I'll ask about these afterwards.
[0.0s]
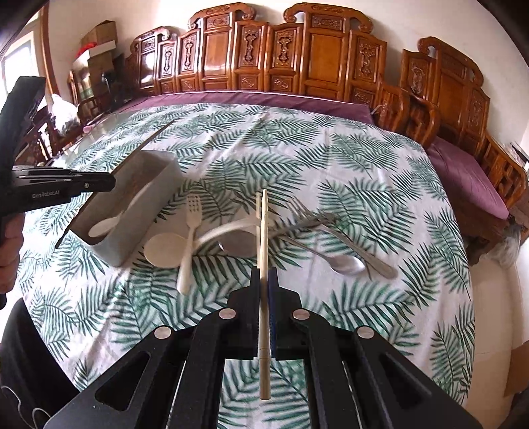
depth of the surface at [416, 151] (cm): 44.8
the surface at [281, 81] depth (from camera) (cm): 105.3
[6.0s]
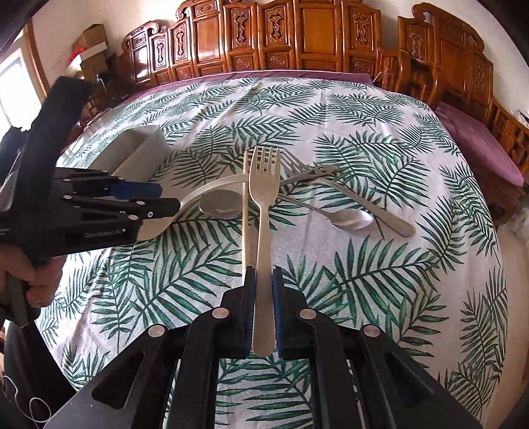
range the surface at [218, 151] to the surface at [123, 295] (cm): 23.4
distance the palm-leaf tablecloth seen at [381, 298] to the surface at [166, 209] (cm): 20.5
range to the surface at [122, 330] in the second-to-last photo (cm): 17.4
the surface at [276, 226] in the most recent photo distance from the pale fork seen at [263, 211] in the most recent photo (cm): 5.4
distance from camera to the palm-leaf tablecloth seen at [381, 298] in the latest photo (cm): 14.4
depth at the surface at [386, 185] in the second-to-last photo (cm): 33.9
